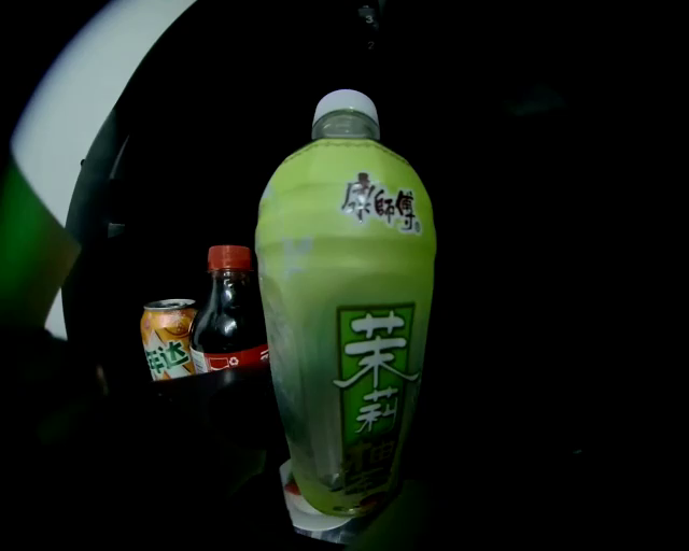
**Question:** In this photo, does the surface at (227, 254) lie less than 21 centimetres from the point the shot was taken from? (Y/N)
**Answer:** Y

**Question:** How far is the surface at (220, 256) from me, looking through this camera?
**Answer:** 8.4 centimetres

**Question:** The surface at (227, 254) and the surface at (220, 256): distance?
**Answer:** 0.5 centimetres

